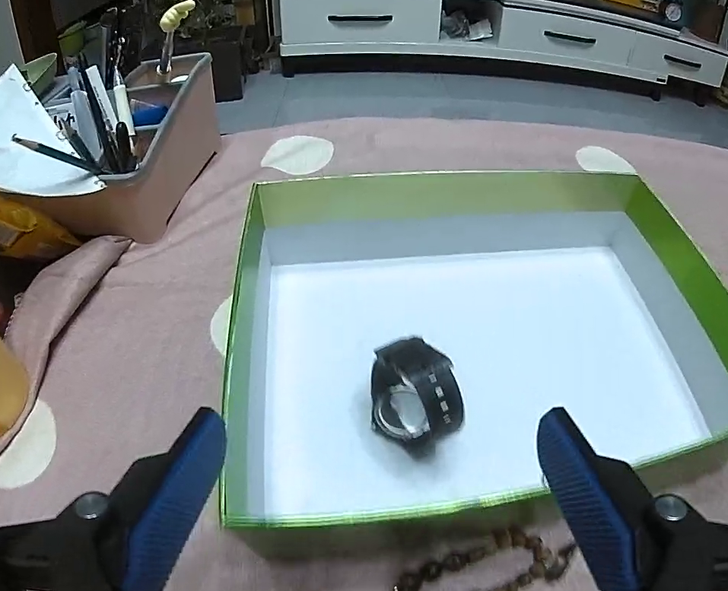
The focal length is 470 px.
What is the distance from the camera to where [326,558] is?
0.200m

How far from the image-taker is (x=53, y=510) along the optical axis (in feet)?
0.669

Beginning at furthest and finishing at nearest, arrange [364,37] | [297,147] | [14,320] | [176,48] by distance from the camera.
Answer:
[364,37]
[176,48]
[297,147]
[14,320]

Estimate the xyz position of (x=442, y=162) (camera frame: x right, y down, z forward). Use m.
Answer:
(0.075, -0.128, 0.434)

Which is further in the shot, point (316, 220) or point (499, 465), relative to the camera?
point (316, 220)

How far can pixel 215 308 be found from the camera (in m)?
0.310

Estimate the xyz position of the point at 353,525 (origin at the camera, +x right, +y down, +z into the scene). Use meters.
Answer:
(-0.004, 0.081, 0.150)

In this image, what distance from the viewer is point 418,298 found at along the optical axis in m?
0.312

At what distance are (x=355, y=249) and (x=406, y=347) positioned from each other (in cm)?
13.0

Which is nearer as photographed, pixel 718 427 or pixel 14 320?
pixel 718 427

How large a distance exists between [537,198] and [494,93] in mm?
1546

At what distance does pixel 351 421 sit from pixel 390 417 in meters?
0.038

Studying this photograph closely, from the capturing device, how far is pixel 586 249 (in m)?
0.346

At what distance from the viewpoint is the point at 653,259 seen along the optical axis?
29.1 cm

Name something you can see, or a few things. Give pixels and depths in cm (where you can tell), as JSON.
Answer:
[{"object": "green box", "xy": [712, 318], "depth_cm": 23.0}, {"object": "brown bead string", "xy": [472, 579]}, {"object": "pen holder", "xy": [151, 161], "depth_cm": 32.8}, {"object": "black watch", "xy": [416, 396], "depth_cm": 19.7}]

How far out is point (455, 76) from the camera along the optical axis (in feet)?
5.647

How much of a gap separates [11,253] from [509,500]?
0.377 metres

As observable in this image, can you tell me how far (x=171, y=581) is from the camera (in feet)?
0.615
